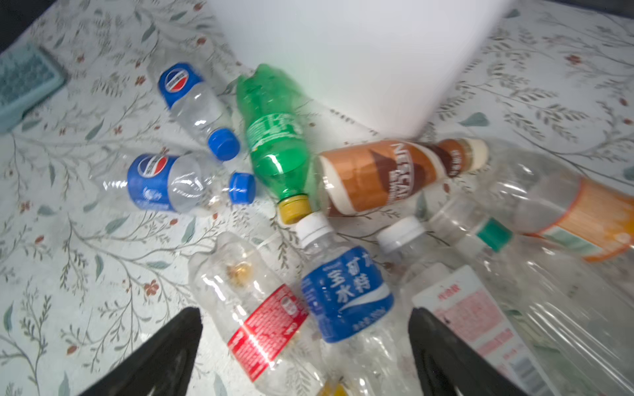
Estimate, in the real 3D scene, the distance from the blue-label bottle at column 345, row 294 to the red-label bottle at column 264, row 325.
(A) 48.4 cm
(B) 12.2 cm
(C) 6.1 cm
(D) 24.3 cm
C

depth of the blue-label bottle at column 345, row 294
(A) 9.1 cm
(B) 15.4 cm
B

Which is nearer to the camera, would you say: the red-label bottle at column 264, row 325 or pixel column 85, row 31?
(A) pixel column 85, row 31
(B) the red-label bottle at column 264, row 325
B

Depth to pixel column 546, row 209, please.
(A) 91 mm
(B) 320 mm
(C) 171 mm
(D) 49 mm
C

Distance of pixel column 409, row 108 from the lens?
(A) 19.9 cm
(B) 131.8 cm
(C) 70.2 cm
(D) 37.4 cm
A

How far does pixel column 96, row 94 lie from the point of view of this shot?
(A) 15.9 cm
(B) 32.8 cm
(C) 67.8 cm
B

